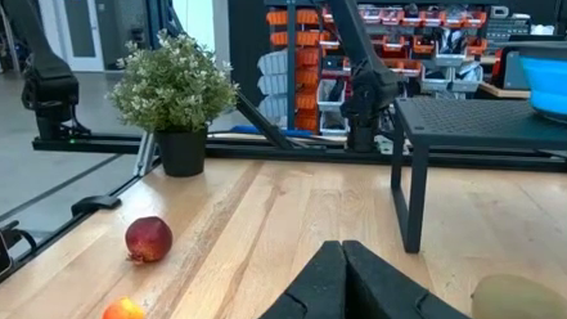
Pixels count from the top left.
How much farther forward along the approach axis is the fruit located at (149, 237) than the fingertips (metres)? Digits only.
0.283
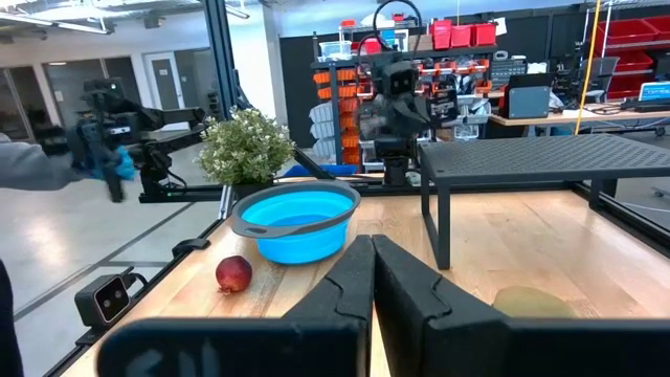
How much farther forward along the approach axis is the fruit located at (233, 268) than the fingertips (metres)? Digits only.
0.285
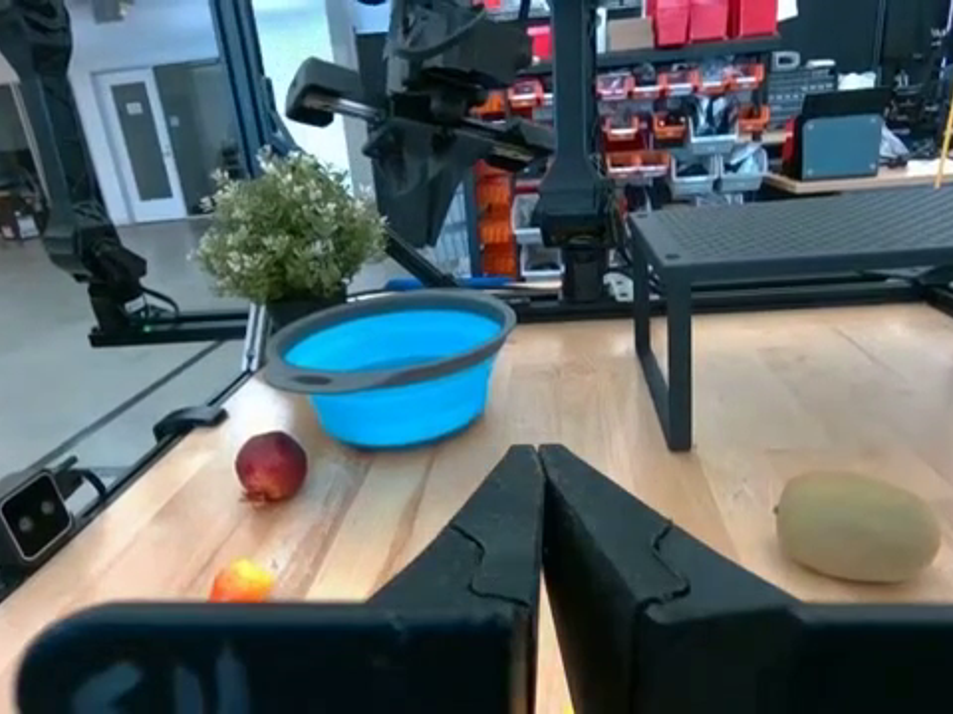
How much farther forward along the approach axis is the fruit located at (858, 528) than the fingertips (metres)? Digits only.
0.165
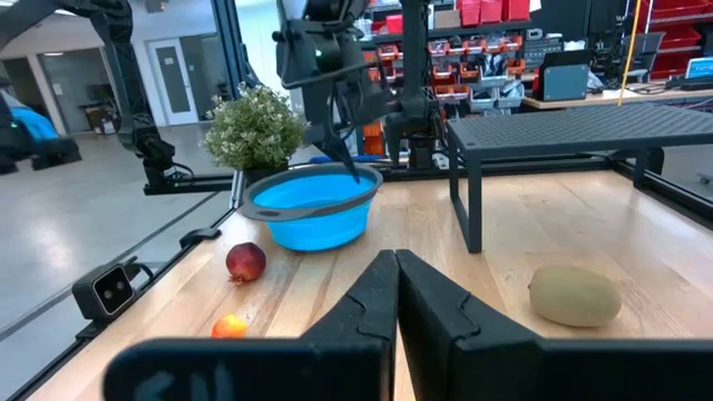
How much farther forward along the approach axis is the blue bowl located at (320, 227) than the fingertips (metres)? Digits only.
0.318
